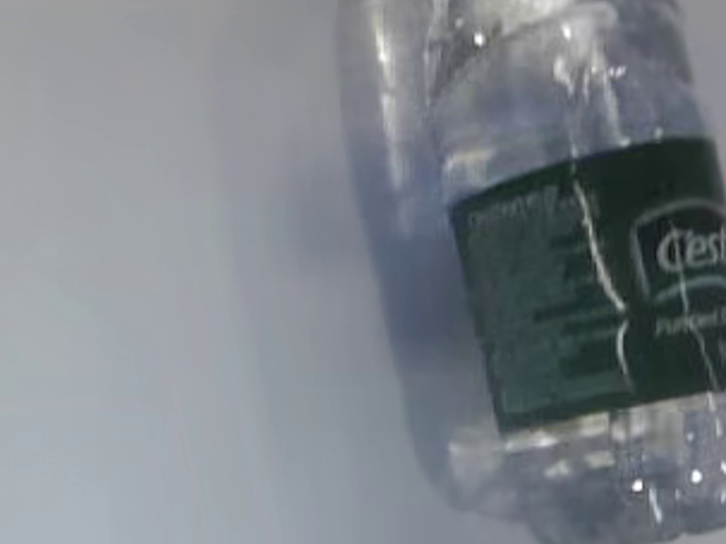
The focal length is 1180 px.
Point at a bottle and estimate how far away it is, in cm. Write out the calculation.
Position in the image: (583, 195)
Edges: (459, 250), (724, 192)
Size in the image = √((724 − 459)² + (250 − 192)²) = 271 px
Physical size ≈ 5.6 cm
Distance = focal length × physical size / size in the image = 1180 × 5.6 / 271 = 24.4 cm
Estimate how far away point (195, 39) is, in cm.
29.3
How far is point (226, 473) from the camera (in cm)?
29.2
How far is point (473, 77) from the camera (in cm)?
25.6
